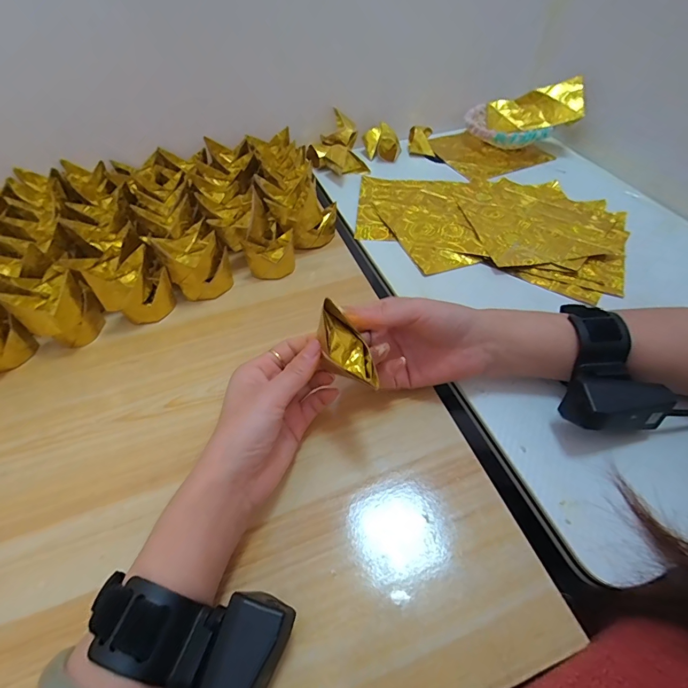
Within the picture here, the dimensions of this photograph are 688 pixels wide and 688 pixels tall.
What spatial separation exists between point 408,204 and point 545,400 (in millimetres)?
293

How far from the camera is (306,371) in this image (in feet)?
0.868

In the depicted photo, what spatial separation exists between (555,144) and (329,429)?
1.893 ft

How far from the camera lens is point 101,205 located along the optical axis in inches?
17.99

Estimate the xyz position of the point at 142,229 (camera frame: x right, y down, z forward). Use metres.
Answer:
(-0.212, -0.120, 0.416)

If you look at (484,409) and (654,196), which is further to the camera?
(654,196)

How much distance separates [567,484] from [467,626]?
4.55 inches

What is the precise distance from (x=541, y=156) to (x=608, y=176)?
0.096 metres

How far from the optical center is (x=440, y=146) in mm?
595

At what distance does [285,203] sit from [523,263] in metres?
0.272

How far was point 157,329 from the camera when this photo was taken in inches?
15.34

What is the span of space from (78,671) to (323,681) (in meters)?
0.122

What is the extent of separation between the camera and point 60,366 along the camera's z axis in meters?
0.364

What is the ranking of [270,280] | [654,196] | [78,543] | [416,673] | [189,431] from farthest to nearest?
[654,196]
[270,280]
[189,431]
[78,543]
[416,673]

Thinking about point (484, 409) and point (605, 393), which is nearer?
point (605, 393)

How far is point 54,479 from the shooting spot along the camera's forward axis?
29.4 cm

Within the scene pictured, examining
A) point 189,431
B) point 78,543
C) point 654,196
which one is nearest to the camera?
point 78,543

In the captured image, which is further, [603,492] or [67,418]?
[67,418]

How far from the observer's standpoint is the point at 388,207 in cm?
49.0

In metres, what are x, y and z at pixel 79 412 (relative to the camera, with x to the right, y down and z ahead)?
(-0.222, 0.057, 0.331)

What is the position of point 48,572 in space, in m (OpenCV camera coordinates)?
(-0.190, 0.147, 0.254)

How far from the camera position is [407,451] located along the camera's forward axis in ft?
0.993

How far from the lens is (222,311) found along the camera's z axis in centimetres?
40.8
